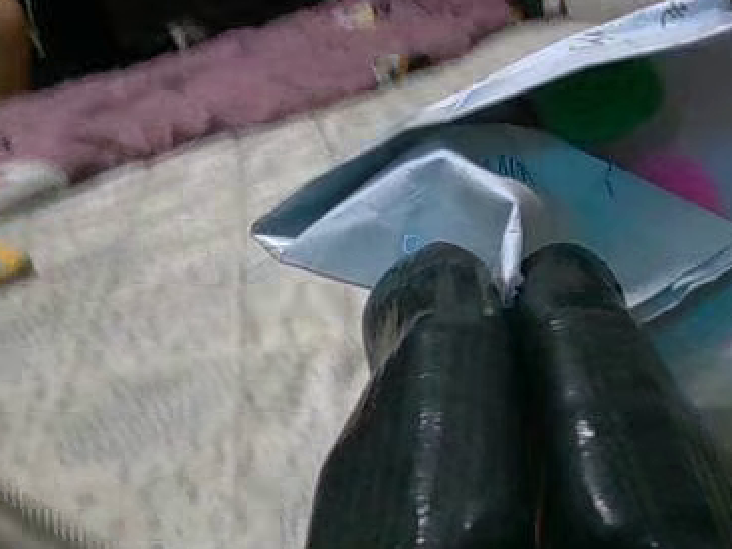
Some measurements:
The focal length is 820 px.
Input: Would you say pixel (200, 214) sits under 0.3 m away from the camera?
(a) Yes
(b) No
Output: (b)
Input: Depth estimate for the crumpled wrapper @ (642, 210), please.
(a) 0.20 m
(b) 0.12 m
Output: (b)
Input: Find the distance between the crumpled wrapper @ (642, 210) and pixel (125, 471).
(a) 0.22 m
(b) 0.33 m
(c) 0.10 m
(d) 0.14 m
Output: (b)
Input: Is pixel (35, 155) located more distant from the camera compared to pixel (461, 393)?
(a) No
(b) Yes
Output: (b)
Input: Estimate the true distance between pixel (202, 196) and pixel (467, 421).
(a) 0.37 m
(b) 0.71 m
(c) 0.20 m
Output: (b)
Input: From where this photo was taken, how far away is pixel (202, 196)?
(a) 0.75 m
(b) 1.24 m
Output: (a)
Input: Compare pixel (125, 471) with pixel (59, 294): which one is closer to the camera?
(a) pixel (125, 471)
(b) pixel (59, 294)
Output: (a)
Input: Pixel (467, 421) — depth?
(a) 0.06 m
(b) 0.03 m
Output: (a)
